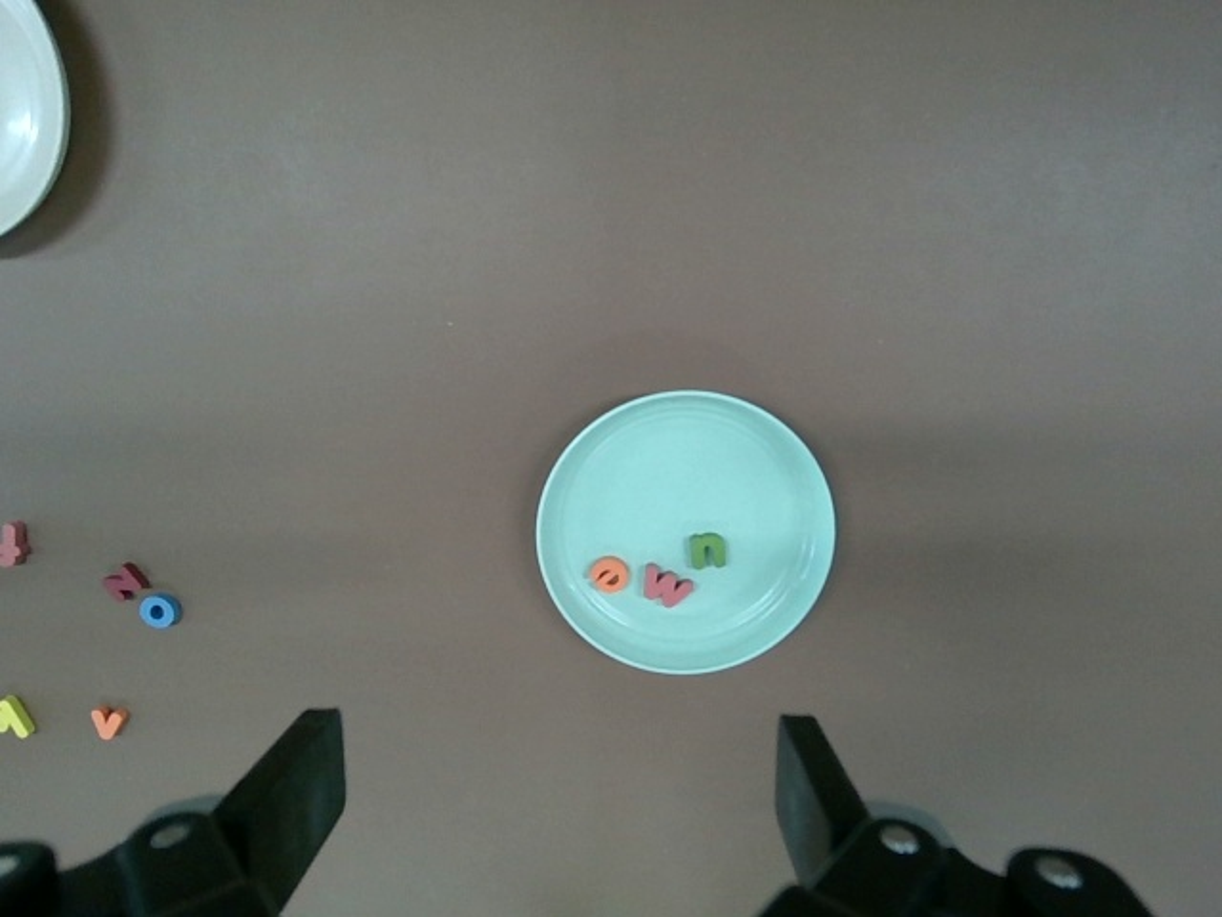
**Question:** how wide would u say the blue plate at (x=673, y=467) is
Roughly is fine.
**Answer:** 20 centimeters

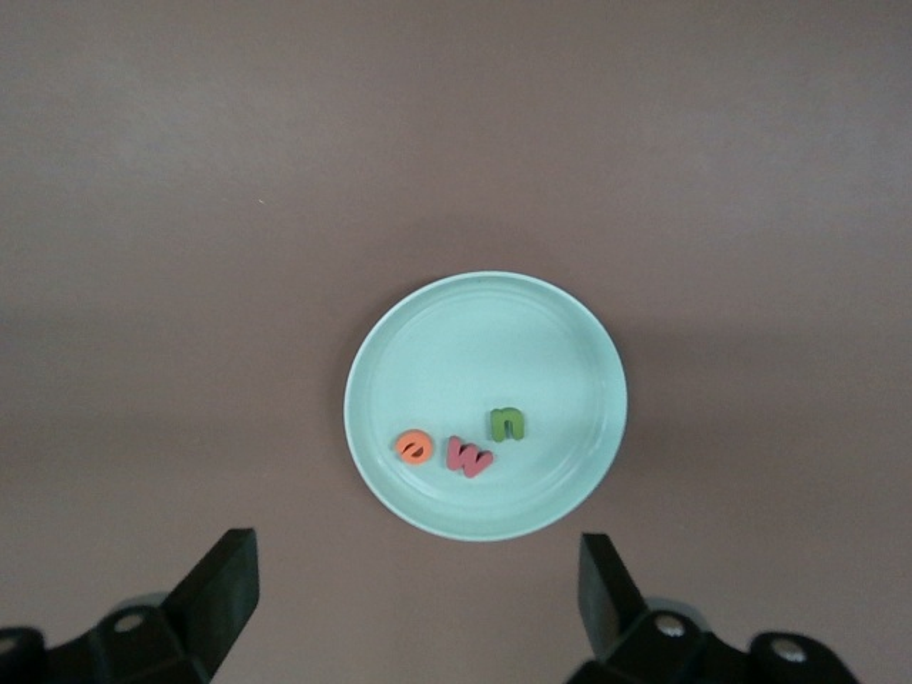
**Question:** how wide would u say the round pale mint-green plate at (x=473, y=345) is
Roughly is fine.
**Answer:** 20 centimeters

